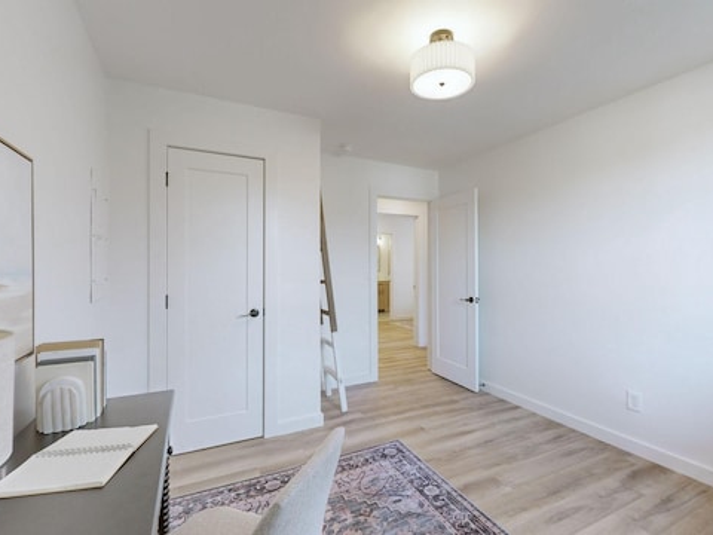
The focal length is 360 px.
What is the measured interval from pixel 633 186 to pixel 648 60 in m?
0.77

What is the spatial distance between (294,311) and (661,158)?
8.92ft

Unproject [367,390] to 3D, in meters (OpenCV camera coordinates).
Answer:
(0.13, 1.26, 3.67)

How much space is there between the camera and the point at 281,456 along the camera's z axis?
2.40 metres

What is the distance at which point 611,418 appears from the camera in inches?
97.6

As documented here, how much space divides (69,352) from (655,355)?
10.2 ft

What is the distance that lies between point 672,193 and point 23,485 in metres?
3.19

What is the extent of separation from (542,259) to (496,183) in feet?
2.97

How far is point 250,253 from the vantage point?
2.64 meters

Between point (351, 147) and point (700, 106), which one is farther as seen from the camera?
point (351, 147)

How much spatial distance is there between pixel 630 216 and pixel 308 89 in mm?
2358

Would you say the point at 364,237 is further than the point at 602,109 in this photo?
Yes

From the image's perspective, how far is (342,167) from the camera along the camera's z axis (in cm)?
380

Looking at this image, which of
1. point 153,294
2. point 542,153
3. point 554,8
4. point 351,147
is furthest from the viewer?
point 351,147

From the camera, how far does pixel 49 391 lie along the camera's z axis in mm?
1158

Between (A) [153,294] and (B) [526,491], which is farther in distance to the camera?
(A) [153,294]

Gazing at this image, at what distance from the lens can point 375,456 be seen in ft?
7.72

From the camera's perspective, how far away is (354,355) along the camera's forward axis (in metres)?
3.86

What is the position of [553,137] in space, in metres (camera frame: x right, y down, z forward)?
(1.64, -1.08, 2.88)

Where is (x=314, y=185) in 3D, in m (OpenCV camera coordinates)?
(-0.33, -0.66, 2.85)

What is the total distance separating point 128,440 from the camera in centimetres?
110

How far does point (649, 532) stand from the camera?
1650 mm

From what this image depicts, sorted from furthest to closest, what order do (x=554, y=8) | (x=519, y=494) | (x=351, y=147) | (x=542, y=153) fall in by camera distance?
(x=351, y=147) → (x=542, y=153) → (x=519, y=494) → (x=554, y=8)
